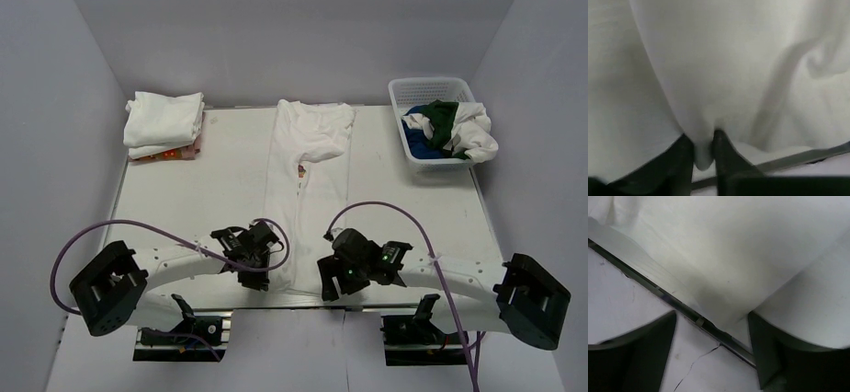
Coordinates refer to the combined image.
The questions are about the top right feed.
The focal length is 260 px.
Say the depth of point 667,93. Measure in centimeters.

Approximately 12.4 cm.

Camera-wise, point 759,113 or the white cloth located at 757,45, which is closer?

Closer: the white cloth located at 757,45

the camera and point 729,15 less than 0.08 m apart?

No

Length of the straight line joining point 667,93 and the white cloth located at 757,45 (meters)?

Roughly 0.049 m in a straight line.

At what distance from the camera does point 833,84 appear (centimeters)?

It's roughly 14.7 cm from the lens.

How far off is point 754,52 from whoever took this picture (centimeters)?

It's roughly 12.4 cm from the lens.

